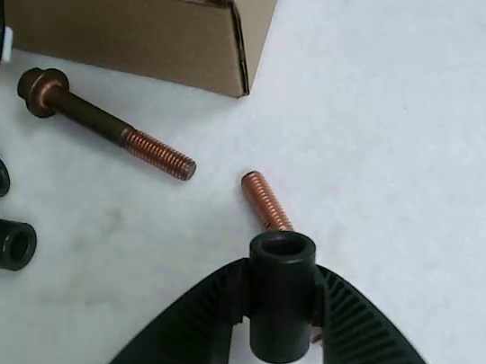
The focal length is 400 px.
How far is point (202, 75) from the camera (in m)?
0.16
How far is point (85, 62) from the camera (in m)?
0.17
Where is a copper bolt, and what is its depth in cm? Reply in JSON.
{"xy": [45, 89], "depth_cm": 15.7}
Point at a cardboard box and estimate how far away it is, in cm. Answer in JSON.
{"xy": [202, 44], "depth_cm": 14.3}
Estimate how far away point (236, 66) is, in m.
0.15
